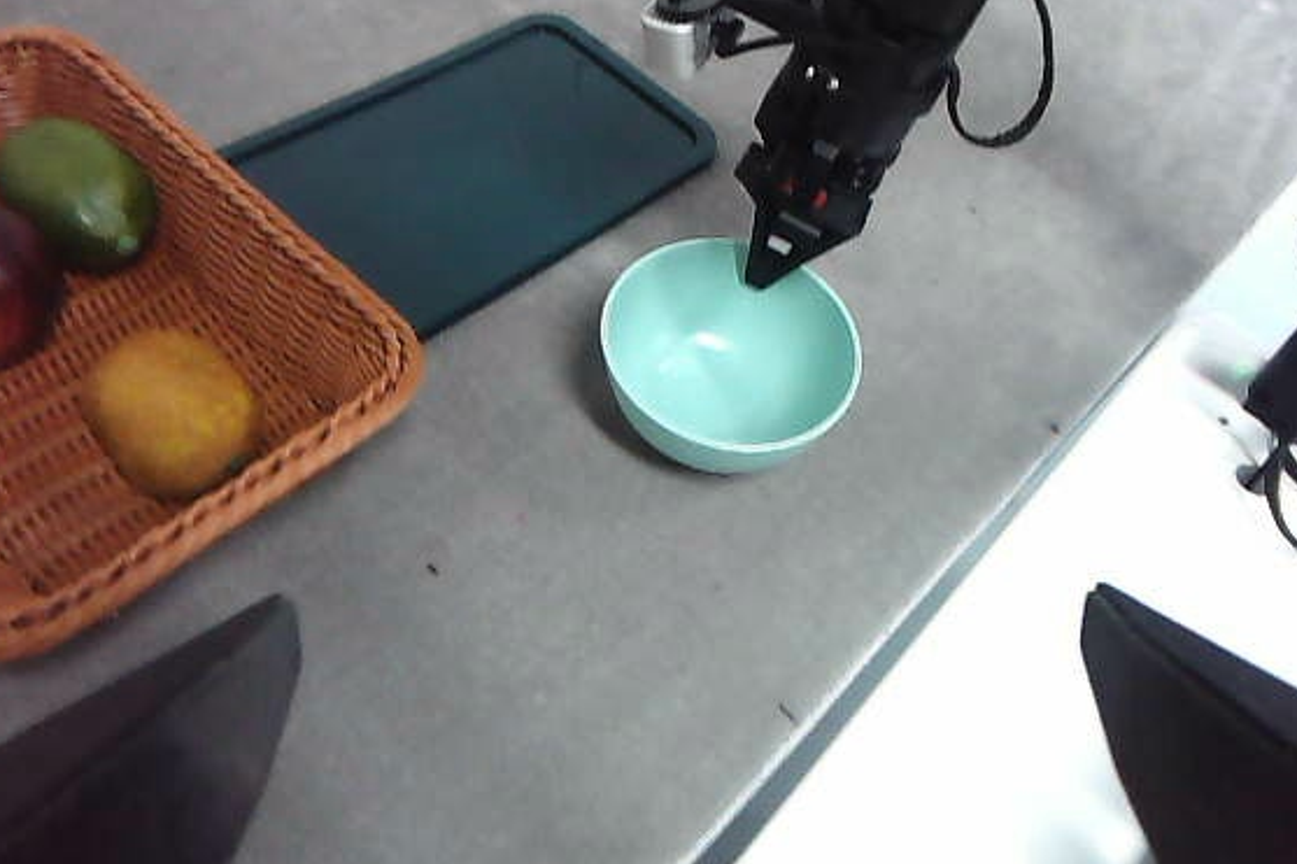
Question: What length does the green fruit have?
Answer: Probably 0.075 metres.

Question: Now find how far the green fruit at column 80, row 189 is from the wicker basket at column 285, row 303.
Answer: Best guess: 0.100 metres.

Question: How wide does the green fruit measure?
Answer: About 0.049 metres across.

